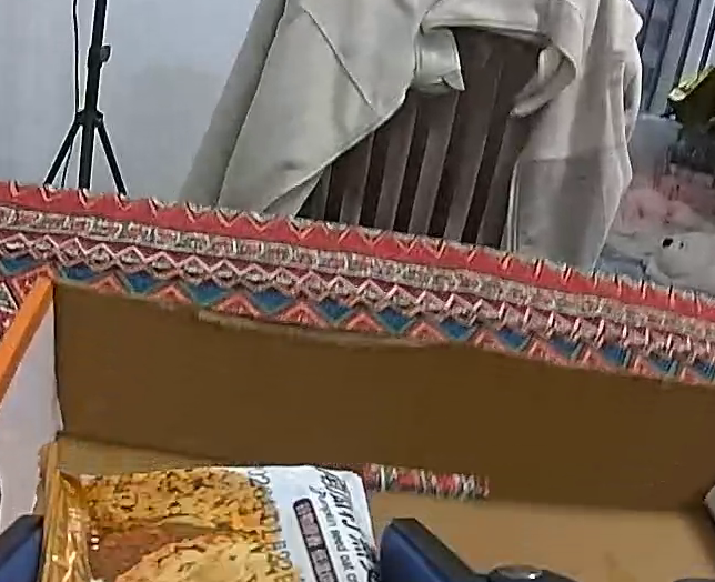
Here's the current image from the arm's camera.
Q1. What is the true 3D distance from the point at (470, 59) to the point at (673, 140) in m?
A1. Going straight from the point at (470, 59) to the point at (673, 140) covers 2.980 m.

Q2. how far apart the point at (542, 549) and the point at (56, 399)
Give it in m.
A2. Taking depth into account, the point at (542, 549) and the point at (56, 399) are 0.206 m apart.

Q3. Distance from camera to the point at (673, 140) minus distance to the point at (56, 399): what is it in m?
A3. From the viewpoint, the point at (673, 140) is farther than the point at (56, 399) by approximately 3.402 m.

